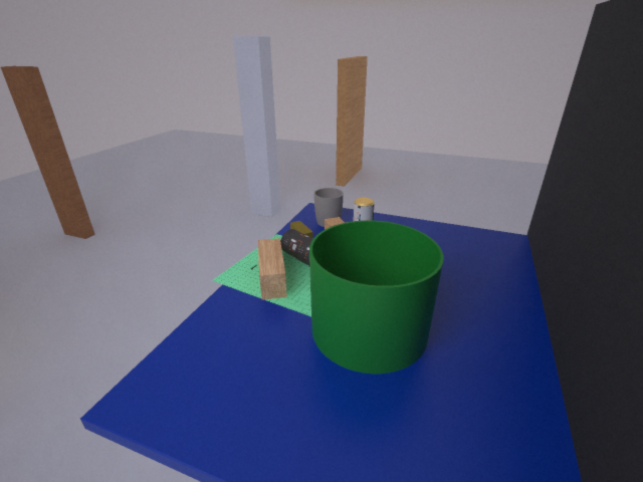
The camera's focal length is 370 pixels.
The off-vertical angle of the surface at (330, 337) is 1 deg.
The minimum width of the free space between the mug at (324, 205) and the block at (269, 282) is 214 mm.
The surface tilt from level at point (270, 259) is 0 deg.
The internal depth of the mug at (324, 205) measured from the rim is 94 mm.
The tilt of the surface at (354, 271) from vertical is 1 deg.
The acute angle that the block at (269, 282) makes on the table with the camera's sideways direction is 80 deg.
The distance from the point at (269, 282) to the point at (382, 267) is 243 mm.
